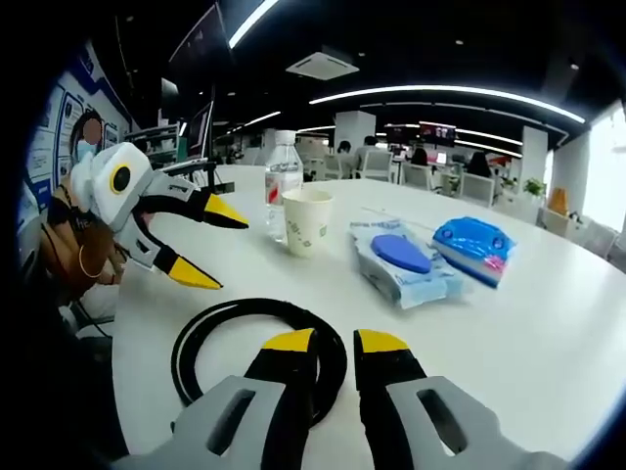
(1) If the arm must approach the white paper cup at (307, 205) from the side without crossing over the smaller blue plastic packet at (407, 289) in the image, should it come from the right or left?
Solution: left
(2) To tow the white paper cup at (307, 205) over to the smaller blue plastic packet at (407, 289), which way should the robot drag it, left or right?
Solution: right
